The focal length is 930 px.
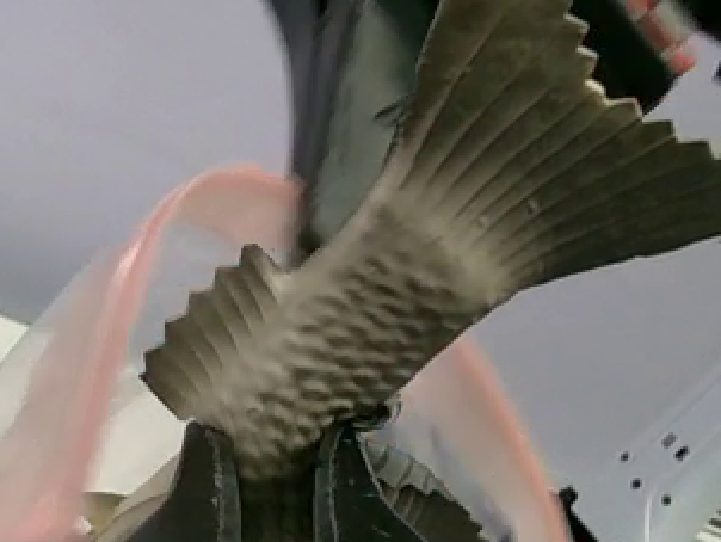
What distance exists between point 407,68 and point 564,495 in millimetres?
419

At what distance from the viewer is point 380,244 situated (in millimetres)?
127

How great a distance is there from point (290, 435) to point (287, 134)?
65.1 centimetres

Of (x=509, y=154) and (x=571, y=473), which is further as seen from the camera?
(x=571, y=473)

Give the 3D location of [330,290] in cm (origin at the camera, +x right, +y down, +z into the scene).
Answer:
(-0.4, 0.3, 12.9)

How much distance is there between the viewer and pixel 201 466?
119 mm

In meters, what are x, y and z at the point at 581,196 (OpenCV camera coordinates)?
(0.028, -0.009, 0.121)

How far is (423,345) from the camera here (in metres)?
0.13

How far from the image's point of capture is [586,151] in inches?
4.69

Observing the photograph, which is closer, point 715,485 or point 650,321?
point 715,485

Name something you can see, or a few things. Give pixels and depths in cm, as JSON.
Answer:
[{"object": "grey fish", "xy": [493, 208], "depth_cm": 12.3}]

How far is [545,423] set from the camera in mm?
900

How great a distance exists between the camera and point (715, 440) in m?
0.51

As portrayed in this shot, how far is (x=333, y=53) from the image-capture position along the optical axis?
18.5cm

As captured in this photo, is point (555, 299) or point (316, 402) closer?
point (316, 402)

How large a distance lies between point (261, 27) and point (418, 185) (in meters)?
0.64

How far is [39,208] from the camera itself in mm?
778

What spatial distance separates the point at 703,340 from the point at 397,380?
0.81 meters
